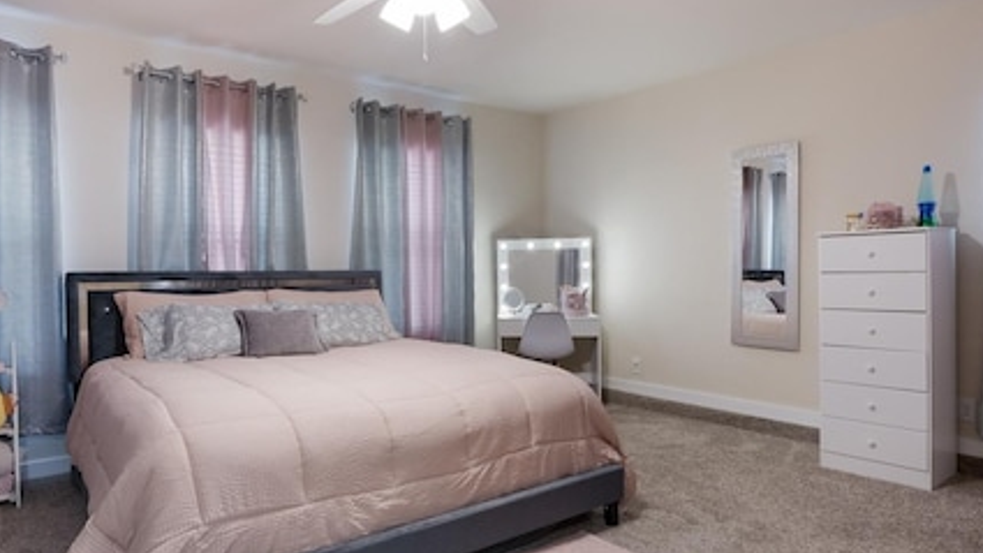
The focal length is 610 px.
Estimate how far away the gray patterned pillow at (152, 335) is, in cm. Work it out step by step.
Endpoints: (154, 307), (149, 359)
Physical size ≈ 26.8 cm
Apparent size = √((154 - 149)² + (359 - 307)²) = 52 px
Distance = focal length · physical size / apparent size = 610 · 26.8 / 52 = 314.4 cm
